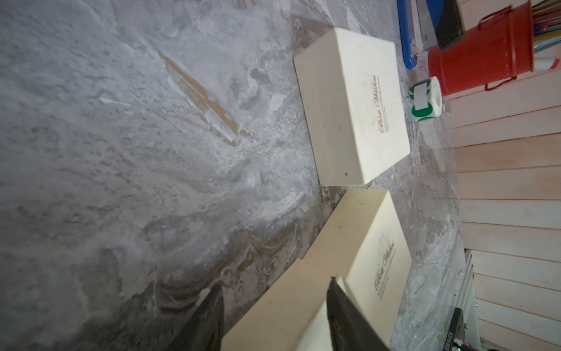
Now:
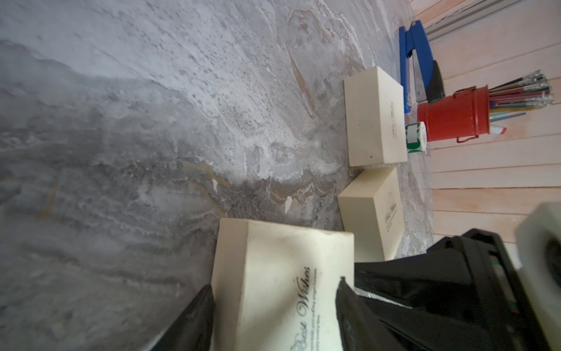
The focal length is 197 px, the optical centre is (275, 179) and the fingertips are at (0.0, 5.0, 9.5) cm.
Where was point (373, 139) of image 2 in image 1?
[346, 148]
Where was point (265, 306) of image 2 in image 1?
out of view
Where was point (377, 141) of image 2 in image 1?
[352, 151]
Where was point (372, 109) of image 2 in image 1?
[338, 103]
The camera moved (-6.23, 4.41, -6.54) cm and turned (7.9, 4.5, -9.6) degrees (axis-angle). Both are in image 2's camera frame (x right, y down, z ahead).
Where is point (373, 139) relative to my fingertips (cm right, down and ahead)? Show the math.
Match in image 1: (346, 148)
Lens distortion: small
Without the rotation = (346, 148) rotated by (-7.9, -4.5, 9.6) degrees = (330, 186)
Parallax in y = 186 − 139 = 47 px
Pixels from centre = 186 − 179 = 7 px
Depth = (focal length × move down − pixels from centre × move ahead) / parallax = (197 × 4.41 − 7 × (-6.54)) / 47 = (868.77 − (-45.78)) / 47 = 914.55 / 47 = 19.5 cm
Right of the camera ≈ 9.8 cm
Down from the camera ≈ -3.7 cm
Offset = (right, down, depth) − fingertips = (9.8, -3.7, 19.5) − (0.0, 5.0, 9.5) = (9.8, -8.7, 10.0) cm
Between the fingers? no
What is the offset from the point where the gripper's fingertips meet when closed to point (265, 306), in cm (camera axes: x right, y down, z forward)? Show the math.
Match in image 1: out of view, so can't triangulate
Depth ≈ 8.8 cm
Right of the camera ≈ -0.4 cm
Down from the camera ≈ 5.3 cm
Offset = (right, down, depth) − fingertips = (-0.4, 5.3, 8.8) − (0.0, 5.0, 9.5) = (-0.4, 0.3, -0.7) cm
Between the fingers? yes
